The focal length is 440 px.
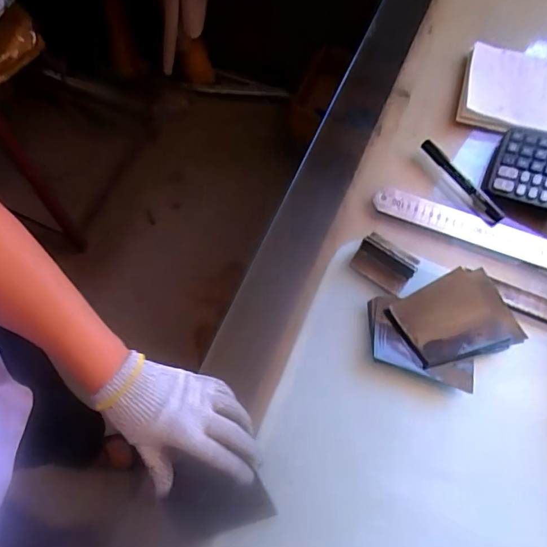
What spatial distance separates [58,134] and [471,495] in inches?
61.07

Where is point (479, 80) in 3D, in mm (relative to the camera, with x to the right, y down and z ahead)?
(299, -279, 715)

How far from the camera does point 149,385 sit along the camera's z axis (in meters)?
0.410

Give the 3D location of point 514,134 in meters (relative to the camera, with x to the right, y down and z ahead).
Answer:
(0.329, -0.186, 0.665)

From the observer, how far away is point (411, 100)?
704 mm

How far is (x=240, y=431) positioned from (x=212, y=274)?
1.125 metres

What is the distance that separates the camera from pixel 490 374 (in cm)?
51.1

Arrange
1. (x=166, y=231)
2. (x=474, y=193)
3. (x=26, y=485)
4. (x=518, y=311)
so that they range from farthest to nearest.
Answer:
(x=166, y=231) → (x=26, y=485) → (x=474, y=193) → (x=518, y=311)

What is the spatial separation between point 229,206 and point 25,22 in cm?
75.4

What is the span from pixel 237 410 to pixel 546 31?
880mm

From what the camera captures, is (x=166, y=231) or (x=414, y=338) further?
(x=166, y=231)

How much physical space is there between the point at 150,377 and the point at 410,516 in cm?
30.3

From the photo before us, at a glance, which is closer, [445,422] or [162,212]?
[445,422]

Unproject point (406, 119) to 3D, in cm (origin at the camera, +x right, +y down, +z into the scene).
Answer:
(19.3, -22.5, 70.9)

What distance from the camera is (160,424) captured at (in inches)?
15.45

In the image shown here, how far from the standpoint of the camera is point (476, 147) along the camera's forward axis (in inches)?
27.73

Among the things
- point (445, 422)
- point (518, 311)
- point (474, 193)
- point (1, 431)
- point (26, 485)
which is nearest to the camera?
point (1, 431)

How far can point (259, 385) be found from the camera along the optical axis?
504mm

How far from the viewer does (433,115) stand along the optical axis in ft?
2.333

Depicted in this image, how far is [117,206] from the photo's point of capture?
1527 mm

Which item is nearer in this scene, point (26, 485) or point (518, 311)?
point (518, 311)

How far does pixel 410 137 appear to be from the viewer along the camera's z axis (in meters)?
0.685

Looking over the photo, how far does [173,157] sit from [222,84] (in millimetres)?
404
